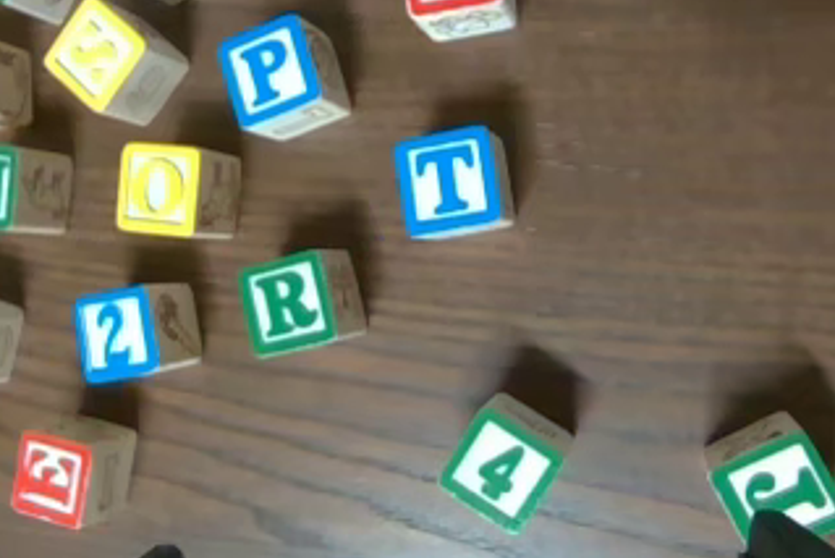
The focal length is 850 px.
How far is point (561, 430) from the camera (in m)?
0.28
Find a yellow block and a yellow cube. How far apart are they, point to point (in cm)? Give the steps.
Yellow block: at (95, 53), depth ≈ 29.0 cm
Yellow cube: at (181, 179), depth ≈ 28.3 cm
Gap in the image plane ≈ 5.4 cm
Depth gap = 29.0 − 28.3 = 0.7 cm
Total distance = √(gap in the image plane² + depth gap²) = √(5.4² + 0.7²) = 5.4 cm
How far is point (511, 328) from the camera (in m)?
0.29
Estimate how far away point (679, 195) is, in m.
0.27
